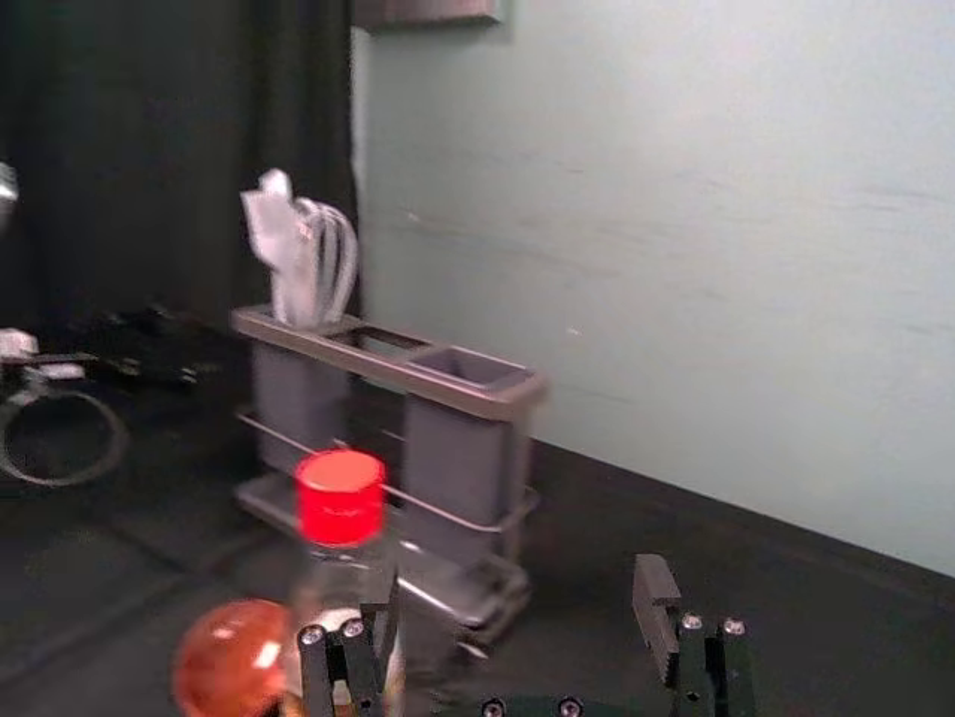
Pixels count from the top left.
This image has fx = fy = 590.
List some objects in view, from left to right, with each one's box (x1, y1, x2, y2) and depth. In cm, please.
- orange bowl: [172, 599, 286, 717]; 31.9 cm
- gray utensil holder: [252, 342, 349, 475]; 41.5 cm
- clear bottle with red cap: [282, 450, 404, 717]; 19.3 cm
- gray utensil holder: [403, 347, 533, 566]; 33.9 cm

